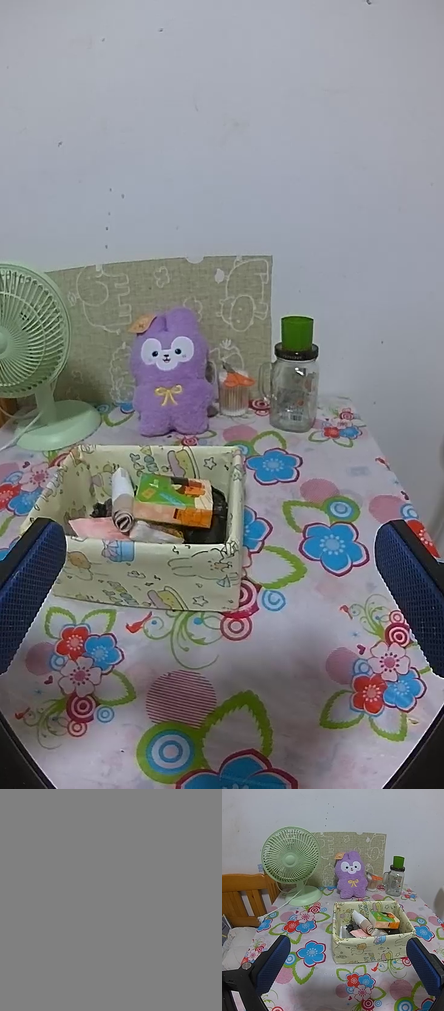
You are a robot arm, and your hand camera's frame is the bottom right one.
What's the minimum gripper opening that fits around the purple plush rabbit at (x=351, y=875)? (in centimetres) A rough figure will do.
13 centimetres
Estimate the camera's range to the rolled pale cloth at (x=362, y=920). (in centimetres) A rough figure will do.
36 centimetres
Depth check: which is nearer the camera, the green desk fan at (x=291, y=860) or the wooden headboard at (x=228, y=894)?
The green desk fan
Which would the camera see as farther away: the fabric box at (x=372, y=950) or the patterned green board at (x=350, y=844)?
The patterned green board
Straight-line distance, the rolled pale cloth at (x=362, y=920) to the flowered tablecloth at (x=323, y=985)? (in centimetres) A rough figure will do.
19 centimetres
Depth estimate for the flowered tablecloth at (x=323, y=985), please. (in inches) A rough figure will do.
11 inches
